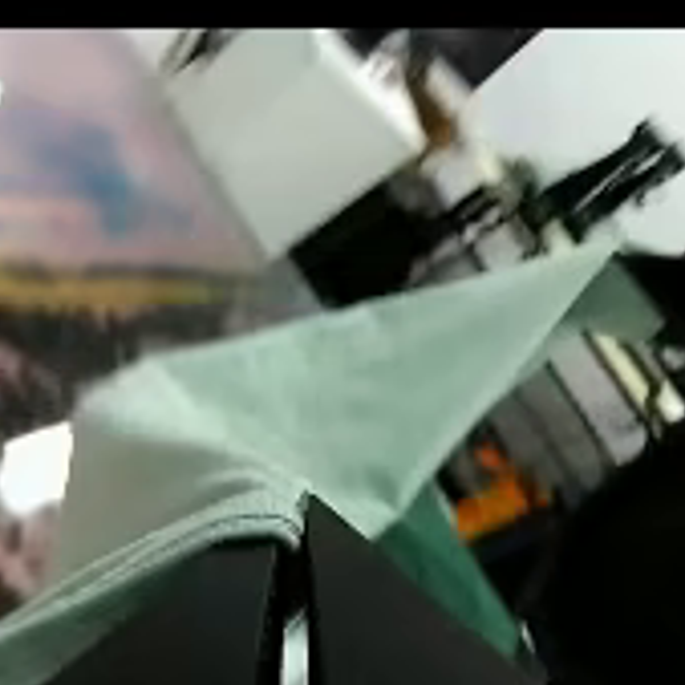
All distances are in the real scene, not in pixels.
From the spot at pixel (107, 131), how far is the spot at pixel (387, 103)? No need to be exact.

5 feet.

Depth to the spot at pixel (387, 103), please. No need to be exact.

9 feet.

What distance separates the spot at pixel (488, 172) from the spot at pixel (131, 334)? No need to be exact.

6 feet.

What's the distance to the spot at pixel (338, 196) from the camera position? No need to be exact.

9 feet.

